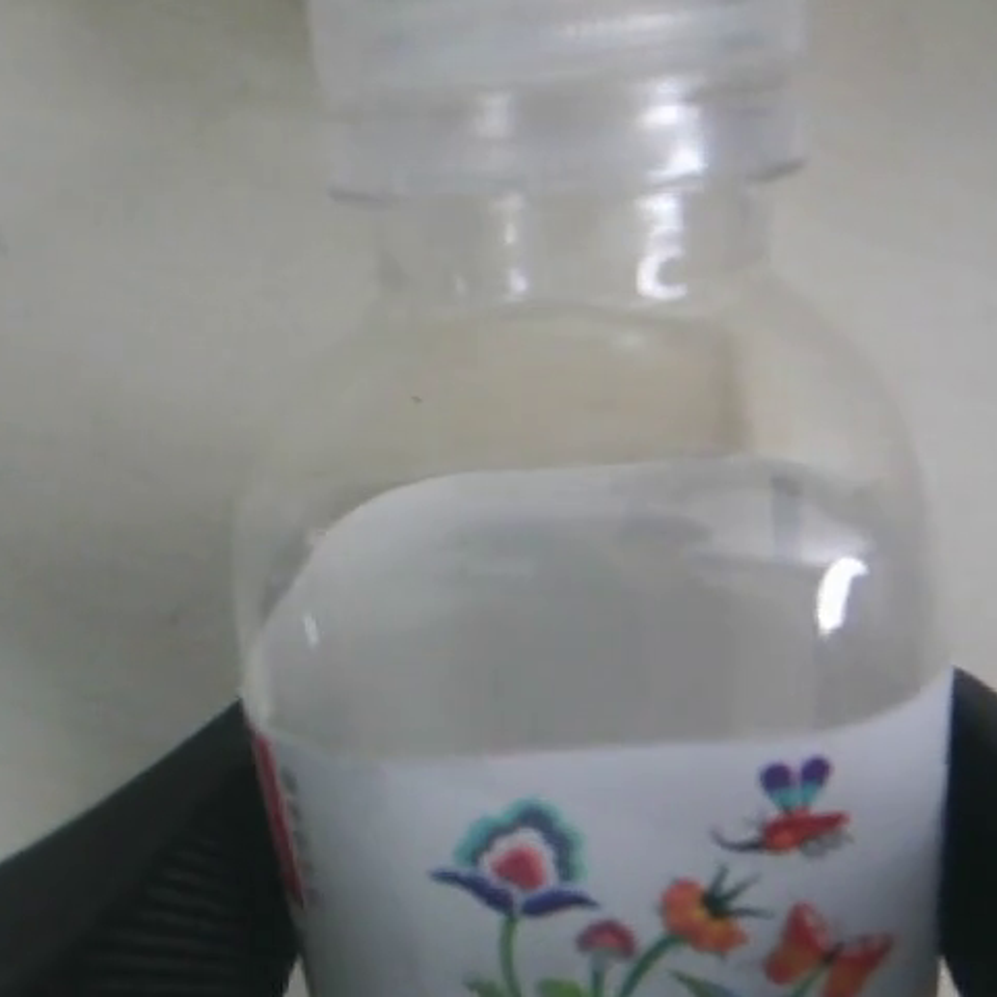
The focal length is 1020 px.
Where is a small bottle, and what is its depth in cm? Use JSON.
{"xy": [674, 788], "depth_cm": 7.9}
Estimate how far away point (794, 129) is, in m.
0.12
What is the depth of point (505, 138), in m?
0.12
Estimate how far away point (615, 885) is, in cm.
8.0
